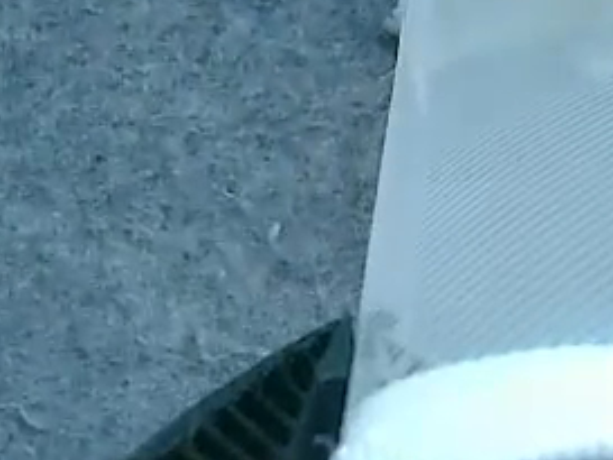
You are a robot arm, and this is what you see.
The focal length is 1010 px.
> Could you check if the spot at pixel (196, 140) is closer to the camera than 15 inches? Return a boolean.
True
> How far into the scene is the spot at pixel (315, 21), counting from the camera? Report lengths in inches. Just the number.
11.3
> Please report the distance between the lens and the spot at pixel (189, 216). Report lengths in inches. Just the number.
11.1
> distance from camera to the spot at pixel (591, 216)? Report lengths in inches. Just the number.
10.3
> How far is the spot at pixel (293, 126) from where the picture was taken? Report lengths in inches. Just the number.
11.1
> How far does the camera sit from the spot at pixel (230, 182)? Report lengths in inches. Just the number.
11.1
